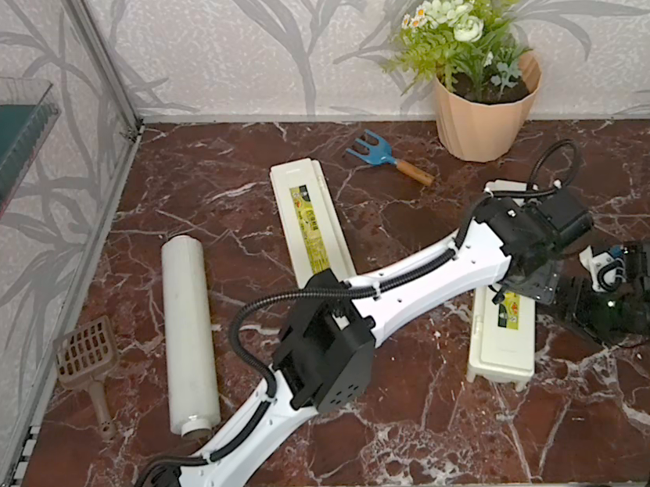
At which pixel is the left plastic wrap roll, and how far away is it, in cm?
(189, 331), 88.3 cm
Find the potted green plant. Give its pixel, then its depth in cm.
(486, 94), 111.1 cm
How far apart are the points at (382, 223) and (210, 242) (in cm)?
31.5
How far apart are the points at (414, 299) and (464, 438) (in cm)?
37.4
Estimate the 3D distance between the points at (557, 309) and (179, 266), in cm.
60.3
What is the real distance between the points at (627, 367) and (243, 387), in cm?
59.1
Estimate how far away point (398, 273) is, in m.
0.583
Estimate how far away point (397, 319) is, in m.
0.568
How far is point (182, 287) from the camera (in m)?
0.931
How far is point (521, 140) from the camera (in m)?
1.191
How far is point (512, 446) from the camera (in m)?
0.822
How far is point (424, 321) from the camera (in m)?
0.943
